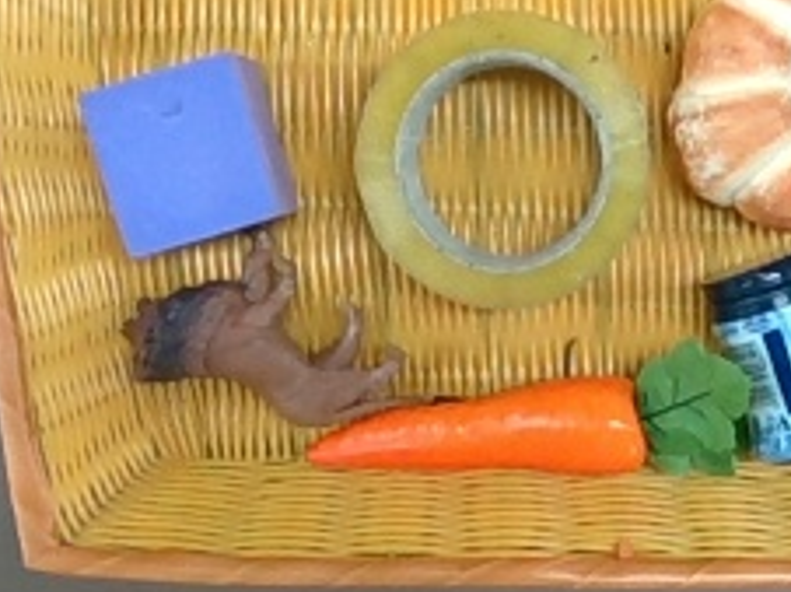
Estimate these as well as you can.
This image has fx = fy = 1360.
Please check if the purple cube's width goes beyond 6 in.
Answer:
no
the tape, width
[inches] Just the number.
Answer:
4
Give the depth of the croissant relative to the camera. [inches] Just the number.
Answer:
20
